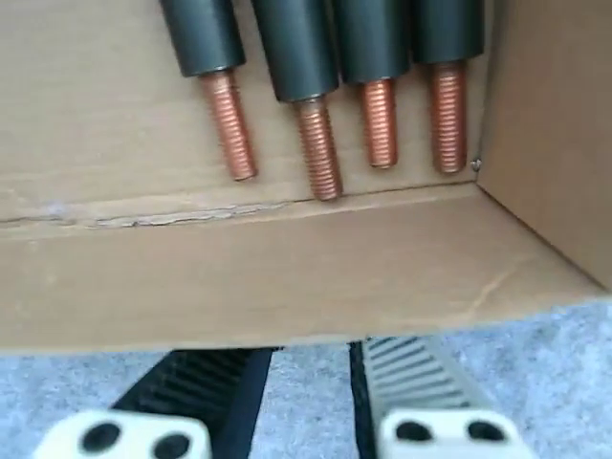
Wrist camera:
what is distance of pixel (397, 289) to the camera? As far as I can tell, pixel (397, 289) is 9.7 cm from the camera.
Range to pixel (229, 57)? The depth of pixel (229, 57) is 11.0 cm.
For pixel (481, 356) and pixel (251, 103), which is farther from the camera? Seen from the camera, of pixel (481, 356) and pixel (251, 103) the further one is pixel (481, 356).
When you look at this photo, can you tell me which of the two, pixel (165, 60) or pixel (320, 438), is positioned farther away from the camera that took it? Of pixel (165, 60) and pixel (320, 438), the more remote from the camera is pixel (320, 438).
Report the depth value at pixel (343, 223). The distance from the camera to pixel (343, 223) is 12.9 cm.
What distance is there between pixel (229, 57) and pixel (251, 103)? Pixel (251, 103) lies at a distance from pixel (229, 57) of about 1.8 cm.
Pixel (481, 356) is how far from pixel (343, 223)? Going straight from pixel (343, 223) to pixel (481, 356) covers 8.0 cm.
